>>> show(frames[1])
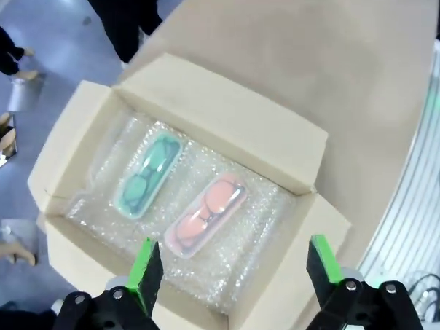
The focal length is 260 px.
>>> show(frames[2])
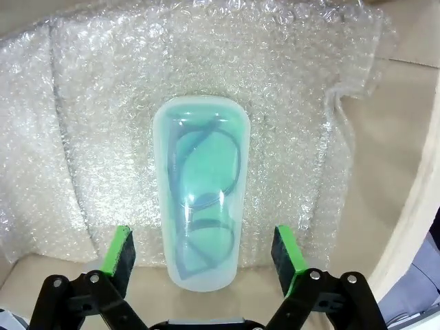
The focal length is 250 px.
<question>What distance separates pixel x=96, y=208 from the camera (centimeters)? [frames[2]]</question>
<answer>20.7cm</answer>
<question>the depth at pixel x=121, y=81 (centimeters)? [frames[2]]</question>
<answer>16.0cm</answer>
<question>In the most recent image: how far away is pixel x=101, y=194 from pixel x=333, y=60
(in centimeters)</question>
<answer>20.8cm</answer>
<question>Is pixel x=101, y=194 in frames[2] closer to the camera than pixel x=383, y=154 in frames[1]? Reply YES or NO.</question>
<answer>YES</answer>
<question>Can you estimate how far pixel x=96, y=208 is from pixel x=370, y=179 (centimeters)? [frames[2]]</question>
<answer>22.0cm</answer>
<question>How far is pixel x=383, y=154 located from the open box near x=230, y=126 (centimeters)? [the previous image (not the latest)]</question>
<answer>31.2cm</answer>
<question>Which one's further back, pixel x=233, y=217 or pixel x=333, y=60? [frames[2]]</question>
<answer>pixel x=233, y=217</answer>
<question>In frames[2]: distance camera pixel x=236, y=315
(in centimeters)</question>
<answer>19.3cm</answer>
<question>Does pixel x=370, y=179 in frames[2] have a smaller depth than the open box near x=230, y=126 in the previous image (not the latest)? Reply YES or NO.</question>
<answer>YES</answer>
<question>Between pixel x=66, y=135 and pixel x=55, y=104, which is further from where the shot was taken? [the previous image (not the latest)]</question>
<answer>pixel x=55, y=104</answer>
